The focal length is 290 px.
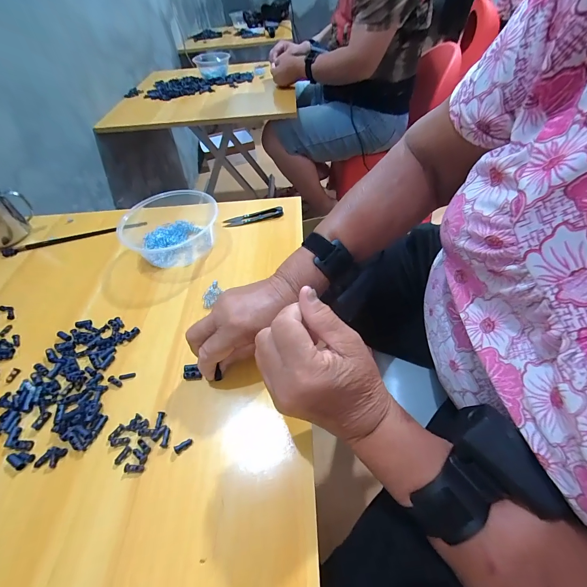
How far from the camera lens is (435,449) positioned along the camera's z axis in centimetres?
21.4

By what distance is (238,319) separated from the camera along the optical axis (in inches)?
11.18

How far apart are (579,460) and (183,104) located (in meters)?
1.155

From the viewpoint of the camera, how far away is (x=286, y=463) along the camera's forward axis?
0.266 meters

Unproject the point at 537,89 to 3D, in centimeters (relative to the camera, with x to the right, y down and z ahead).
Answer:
(14.9, -12.5, 18.0)

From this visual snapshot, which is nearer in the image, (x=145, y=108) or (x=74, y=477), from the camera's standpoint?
(x=74, y=477)

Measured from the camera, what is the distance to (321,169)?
1.379 metres

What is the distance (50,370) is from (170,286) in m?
0.166

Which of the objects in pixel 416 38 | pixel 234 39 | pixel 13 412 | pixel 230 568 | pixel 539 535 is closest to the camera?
pixel 539 535

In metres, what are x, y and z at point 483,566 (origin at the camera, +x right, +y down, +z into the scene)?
(0.121, 0.174, 0.188)

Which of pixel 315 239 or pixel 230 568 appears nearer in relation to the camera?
pixel 230 568

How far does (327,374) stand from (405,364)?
287 millimetres

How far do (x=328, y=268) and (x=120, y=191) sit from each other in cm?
117.6

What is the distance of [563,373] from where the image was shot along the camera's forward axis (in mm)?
170

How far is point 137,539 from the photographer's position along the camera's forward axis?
0.781 ft

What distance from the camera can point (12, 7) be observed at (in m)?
0.813

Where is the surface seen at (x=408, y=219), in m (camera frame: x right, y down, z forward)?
(0.128, -0.082, 0.326)

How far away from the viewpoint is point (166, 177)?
4.530 ft

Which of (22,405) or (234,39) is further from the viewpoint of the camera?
(234,39)

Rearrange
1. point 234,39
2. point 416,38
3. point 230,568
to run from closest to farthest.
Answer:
point 230,568
point 416,38
point 234,39

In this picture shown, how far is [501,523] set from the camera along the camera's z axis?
0.192 meters

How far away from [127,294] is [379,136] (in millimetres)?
938

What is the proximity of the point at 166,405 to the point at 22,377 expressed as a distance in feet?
0.599
